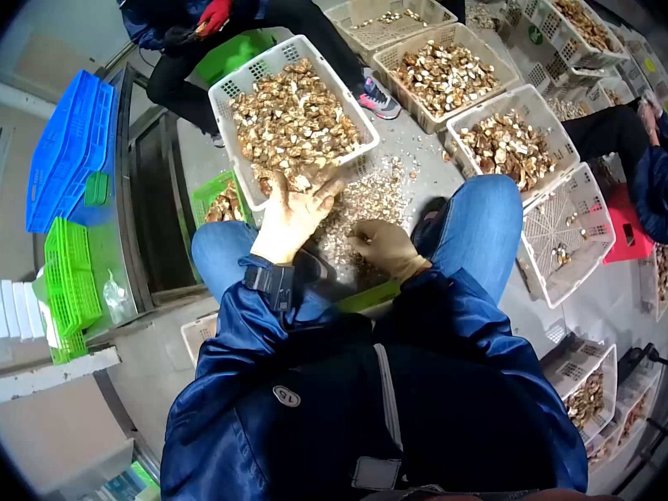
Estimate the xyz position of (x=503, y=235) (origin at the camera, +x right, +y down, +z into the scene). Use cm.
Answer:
(26.3, -2.1, 33.6)

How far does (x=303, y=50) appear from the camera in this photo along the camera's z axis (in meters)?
0.627

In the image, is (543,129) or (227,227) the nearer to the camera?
(227,227)

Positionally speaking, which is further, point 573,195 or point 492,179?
point 573,195

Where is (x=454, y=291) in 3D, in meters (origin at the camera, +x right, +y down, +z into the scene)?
(0.181, 0.063, 0.353)

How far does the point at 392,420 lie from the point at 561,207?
3.439ft

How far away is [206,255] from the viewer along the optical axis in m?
0.437

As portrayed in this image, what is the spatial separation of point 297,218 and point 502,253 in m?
0.332

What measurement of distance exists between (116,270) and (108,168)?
11.57 inches

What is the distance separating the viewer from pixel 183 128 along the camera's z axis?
3.239 ft

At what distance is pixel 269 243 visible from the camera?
39.4cm

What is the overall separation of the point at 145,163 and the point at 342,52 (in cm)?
99.2

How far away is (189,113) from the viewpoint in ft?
2.427

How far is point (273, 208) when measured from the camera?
0.378 meters

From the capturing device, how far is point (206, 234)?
1.450 feet

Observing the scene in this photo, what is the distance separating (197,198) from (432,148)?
2.955ft

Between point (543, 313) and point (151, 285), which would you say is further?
point (151, 285)

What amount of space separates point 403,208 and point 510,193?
51.2 centimetres

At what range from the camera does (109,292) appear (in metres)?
0.450

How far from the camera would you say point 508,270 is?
351mm

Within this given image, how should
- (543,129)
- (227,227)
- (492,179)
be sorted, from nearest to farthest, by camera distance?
(492,179)
(227,227)
(543,129)

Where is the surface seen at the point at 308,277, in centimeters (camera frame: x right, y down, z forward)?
(-7.4, 7.8, 73.1)

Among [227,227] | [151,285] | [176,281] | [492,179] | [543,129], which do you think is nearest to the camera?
[492,179]
